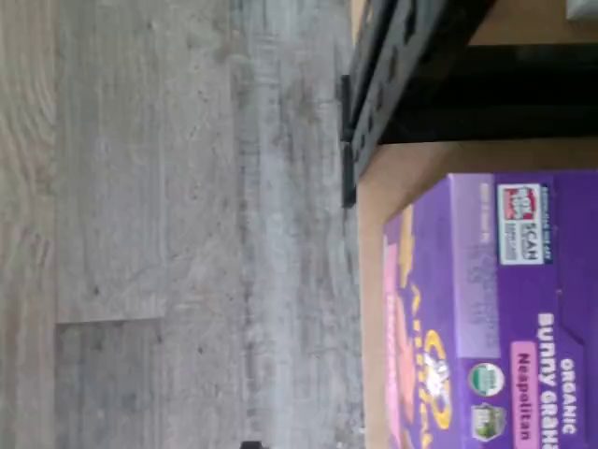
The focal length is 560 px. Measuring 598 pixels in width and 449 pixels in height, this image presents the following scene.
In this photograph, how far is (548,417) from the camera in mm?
167

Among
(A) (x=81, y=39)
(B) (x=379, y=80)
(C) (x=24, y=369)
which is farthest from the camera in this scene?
(A) (x=81, y=39)

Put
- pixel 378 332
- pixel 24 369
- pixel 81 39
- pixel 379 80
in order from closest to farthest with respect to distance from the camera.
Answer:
pixel 379 80
pixel 378 332
pixel 24 369
pixel 81 39

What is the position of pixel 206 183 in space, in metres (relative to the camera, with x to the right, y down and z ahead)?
(-0.081, -0.041, 0.453)

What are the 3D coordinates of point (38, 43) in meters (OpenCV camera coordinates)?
(-0.219, -0.156, 0.463)

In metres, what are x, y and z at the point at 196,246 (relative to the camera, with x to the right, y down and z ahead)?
(-0.088, 0.009, 0.447)

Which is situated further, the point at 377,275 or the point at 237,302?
the point at 237,302

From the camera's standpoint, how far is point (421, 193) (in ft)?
1.243

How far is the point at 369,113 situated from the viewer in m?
0.295

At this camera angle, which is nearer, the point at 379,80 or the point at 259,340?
the point at 379,80

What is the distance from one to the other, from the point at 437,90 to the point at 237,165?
0.194 meters

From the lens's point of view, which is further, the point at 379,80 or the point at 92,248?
the point at 92,248

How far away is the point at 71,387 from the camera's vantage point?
1.419 ft

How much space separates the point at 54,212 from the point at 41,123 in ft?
0.243

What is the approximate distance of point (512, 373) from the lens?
0.554 feet

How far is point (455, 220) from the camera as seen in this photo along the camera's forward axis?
17.6 centimetres

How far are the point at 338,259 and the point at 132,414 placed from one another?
0.648ft

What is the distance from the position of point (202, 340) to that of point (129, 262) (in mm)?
84

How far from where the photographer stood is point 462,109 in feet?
1.065

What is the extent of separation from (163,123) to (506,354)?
0.360 m

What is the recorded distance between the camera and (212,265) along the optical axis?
1.463 feet

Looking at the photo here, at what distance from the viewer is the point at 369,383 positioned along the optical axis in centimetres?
37.0

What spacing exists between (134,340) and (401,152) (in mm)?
247
